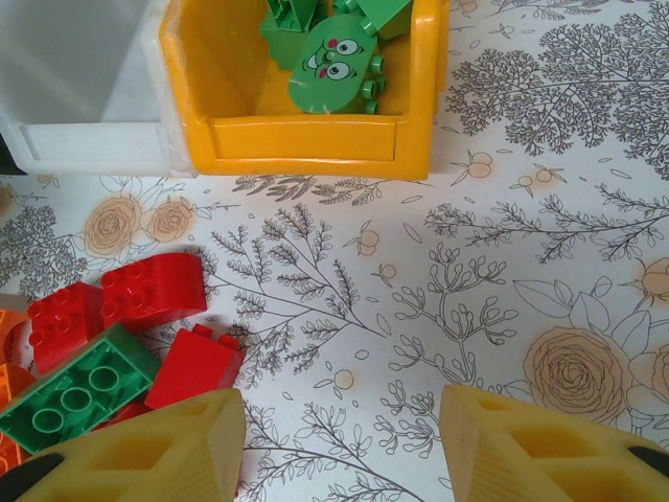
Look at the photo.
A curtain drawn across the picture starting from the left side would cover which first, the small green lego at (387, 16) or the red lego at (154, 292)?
the red lego
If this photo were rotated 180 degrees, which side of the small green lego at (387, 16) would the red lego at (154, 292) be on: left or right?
right
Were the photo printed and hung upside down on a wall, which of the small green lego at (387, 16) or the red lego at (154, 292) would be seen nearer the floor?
the small green lego
